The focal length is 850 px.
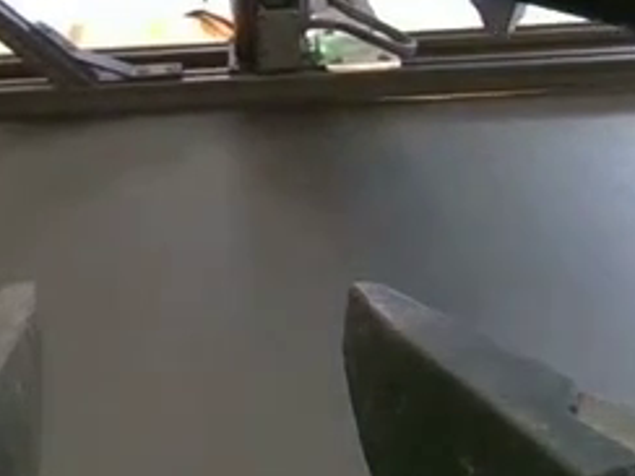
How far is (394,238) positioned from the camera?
0.461 metres

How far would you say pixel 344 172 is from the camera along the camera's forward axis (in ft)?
1.696

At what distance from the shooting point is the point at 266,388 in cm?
36.6

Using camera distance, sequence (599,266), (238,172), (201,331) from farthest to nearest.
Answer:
(238,172), (599,266), (201,331)

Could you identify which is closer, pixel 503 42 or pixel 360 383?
pixel 360 383

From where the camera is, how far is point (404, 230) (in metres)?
0.469

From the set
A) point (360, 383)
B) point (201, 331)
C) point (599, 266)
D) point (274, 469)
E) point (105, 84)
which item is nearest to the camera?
point (360, 383)

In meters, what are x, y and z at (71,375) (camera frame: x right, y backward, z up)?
(-0.108, -0.364, -0.061)

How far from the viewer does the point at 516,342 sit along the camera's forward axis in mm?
398

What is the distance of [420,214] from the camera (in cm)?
48.1

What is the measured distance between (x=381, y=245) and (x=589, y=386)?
123 mm

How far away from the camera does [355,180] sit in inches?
20.01

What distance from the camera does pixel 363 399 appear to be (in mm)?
102

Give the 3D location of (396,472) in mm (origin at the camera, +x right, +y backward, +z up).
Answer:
(8, -95, -25)

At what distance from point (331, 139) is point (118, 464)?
0.284m

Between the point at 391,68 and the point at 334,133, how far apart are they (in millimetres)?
73

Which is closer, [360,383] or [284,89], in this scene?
[360,383]

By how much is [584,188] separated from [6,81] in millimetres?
383

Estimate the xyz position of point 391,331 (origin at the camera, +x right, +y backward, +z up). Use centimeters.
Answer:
(0.7, -9.4, -1.0)

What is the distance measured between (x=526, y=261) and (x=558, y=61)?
22.0 centimetres

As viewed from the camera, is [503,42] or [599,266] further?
[503,42]

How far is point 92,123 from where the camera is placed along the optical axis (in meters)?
0.564

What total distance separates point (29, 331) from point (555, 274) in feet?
1.251
